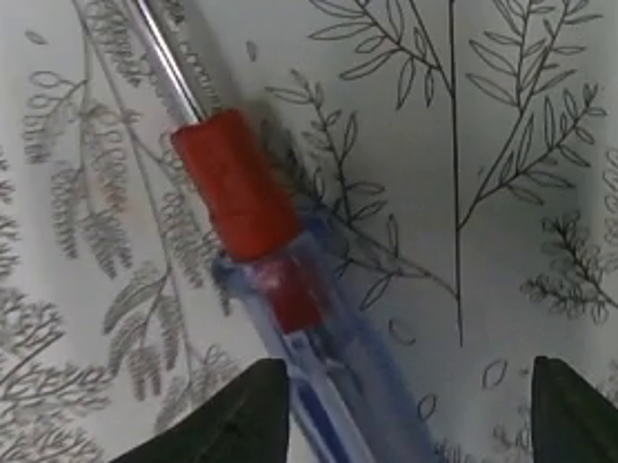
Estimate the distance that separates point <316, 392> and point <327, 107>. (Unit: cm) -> about 5.0 cm
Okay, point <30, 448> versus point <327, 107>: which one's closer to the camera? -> point <327, 107>
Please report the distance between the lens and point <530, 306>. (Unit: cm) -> about 16.2 cm
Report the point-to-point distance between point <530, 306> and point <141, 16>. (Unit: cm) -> about 8.5 cm
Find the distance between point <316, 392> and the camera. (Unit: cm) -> about 15.7 cm
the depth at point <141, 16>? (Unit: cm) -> about 14.5 cm
